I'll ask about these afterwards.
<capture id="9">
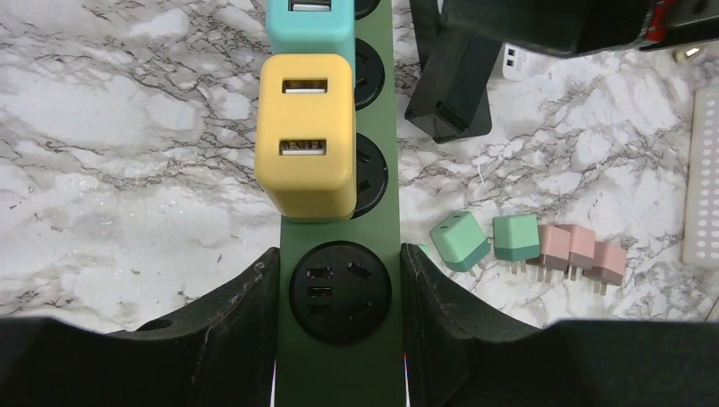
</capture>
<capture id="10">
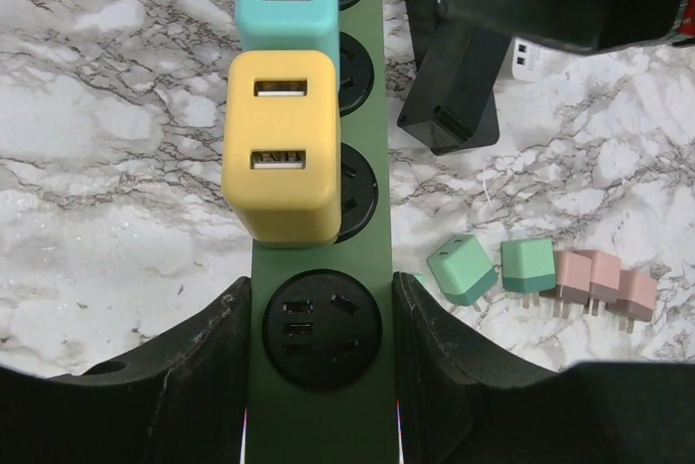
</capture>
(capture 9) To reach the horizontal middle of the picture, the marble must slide right.
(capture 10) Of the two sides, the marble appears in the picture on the left.
